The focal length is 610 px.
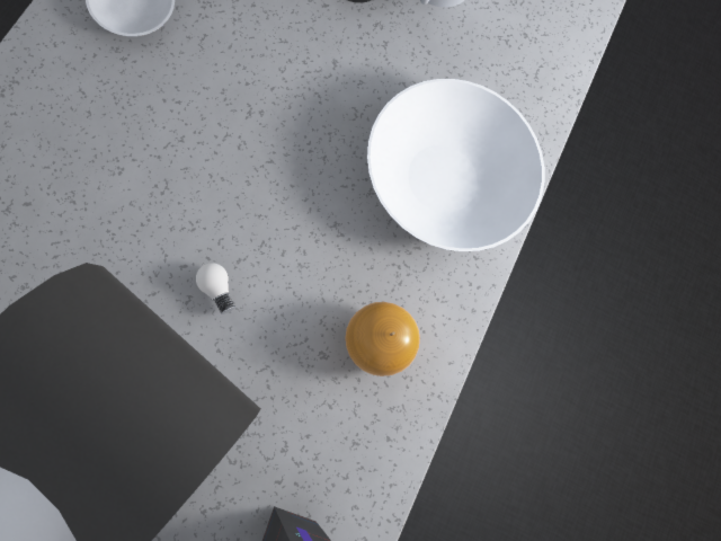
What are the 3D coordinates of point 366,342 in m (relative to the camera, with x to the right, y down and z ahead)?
(0.006, 0.067, 0.571)

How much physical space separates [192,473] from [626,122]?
65.90 inches

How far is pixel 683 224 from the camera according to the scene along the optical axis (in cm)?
161.5

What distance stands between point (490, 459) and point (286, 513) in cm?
90.8

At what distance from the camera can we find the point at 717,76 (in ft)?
5.736

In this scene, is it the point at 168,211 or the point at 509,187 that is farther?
the point at 509,187

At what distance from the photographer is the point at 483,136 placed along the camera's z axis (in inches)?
27.56

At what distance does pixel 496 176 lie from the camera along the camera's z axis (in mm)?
697

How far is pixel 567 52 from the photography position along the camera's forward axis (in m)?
0.768

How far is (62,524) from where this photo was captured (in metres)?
0.245

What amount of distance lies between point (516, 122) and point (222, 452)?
539mm

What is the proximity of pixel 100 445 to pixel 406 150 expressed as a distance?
0.517 meters

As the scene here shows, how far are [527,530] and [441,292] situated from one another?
3.027ft

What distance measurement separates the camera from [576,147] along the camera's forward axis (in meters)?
1.604

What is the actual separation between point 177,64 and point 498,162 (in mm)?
374

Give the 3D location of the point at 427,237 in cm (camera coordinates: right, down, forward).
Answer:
(7.0, -3.5, 64.3)

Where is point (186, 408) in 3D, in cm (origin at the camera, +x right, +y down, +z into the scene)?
(-7.4, 5.9, 25.6)

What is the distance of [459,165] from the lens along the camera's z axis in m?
0.698

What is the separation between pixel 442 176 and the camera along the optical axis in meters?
0.690
